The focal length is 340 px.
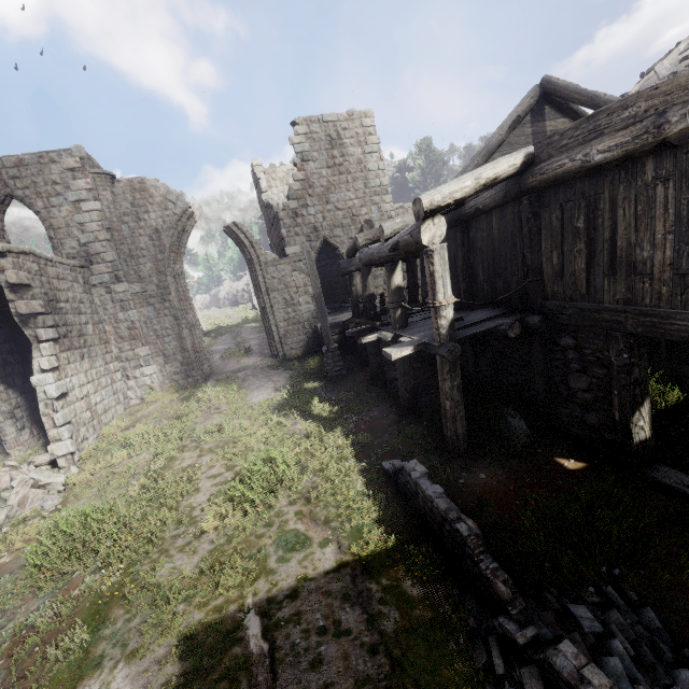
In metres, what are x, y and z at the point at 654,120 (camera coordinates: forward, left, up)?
(4.41, -3.96, 2.87)

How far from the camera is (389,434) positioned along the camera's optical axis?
831 cm

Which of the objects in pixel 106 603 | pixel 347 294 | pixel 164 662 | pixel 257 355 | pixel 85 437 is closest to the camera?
pixel 164 662

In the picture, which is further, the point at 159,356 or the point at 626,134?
the point at 159,356

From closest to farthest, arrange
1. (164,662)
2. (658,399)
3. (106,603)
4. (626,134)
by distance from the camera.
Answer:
(164,662), (626,134), (106,603), (658,399)

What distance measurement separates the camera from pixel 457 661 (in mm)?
3598

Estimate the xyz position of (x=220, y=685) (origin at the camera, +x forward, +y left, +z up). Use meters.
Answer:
(3.80, 1.37, -3.76)

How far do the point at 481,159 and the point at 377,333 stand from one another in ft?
22.1

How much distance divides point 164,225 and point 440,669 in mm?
17129

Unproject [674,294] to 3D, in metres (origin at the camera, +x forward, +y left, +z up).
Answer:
(4.60, -4.41, 0.67)

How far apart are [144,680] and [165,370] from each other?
13314 millimetres

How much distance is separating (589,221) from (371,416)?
644 cm

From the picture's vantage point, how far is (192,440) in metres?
10.0

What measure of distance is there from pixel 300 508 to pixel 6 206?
16773mm

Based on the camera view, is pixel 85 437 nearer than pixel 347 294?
Yes

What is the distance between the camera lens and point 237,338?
80.2 feet

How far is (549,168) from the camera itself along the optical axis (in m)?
5.89

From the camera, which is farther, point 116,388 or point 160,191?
point 160,191

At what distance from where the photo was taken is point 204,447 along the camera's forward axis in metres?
9.45

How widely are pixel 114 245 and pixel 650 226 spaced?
17.3m

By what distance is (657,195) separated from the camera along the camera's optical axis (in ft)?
15.1

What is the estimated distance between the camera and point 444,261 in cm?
623

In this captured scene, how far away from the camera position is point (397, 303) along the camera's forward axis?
28.0 ft
